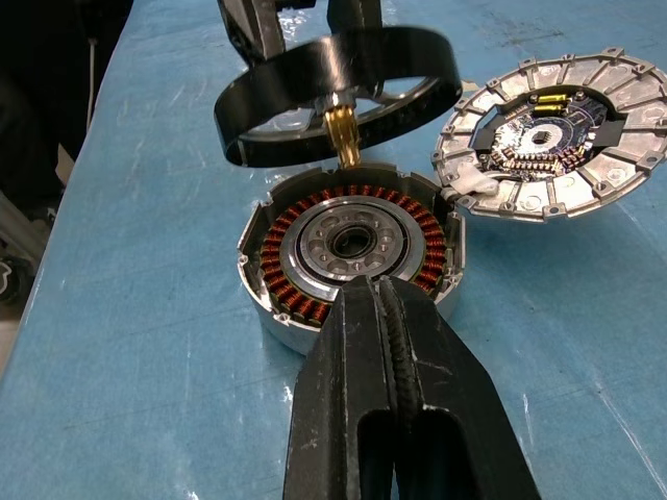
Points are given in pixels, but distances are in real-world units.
measured distance the spot at x=491, y=36 to the spot at x=87, y=377:
38 centimeters.
viewer distance to the spot at x=491, y=36:
35 centimeters.
the spot at x=87, y=377 depth (from camera):
17 centimeters.
distance from the spot at x=248, y=356 to the spot at x=544, y=359:
12 centimeters.
the spot at x=123, y=297 range from camera:
20 centimeters.
range to the spot at x=248, y=356:
17 centimeters.
farther of the spot at x=306, y=45 and the spot at x=544, y=359:
The spot at x=544, y=359.
the spot at x=470, y=144 z-depth:
19 centimeters.
